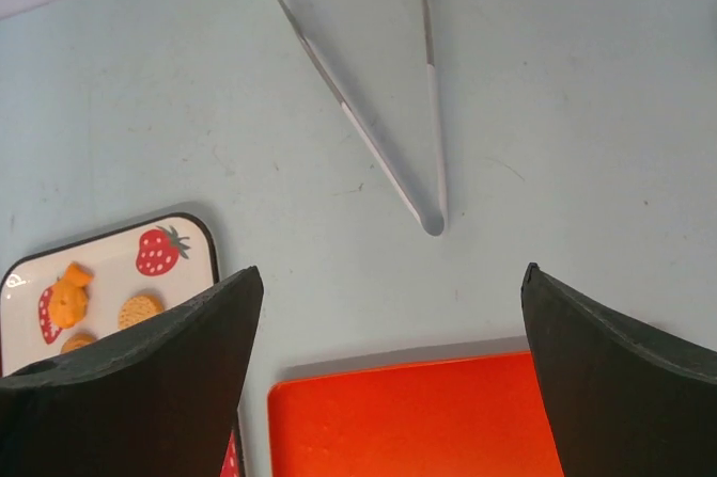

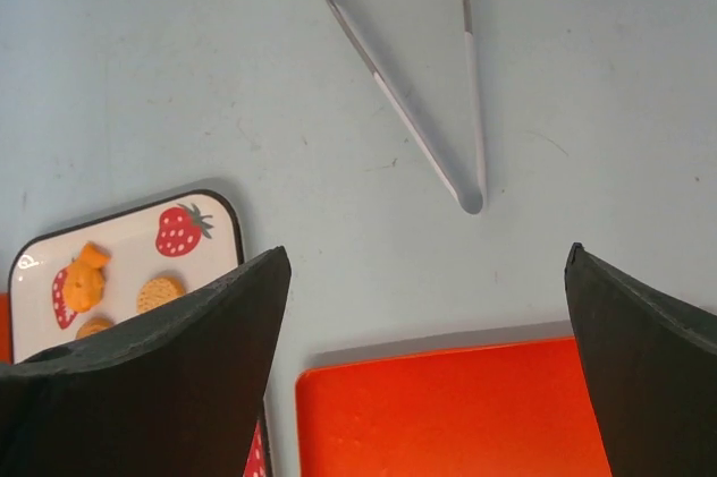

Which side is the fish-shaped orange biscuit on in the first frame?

left

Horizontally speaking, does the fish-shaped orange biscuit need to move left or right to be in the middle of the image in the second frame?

right

